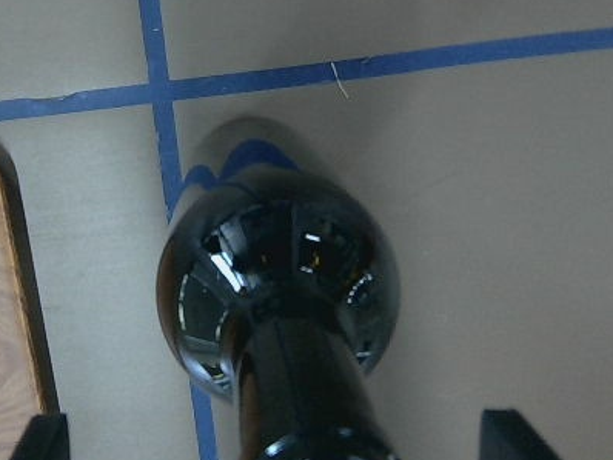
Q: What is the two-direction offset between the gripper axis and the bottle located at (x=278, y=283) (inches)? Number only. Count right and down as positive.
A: 0.2, -1.1
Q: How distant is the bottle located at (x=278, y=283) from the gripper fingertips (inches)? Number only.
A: 1.6
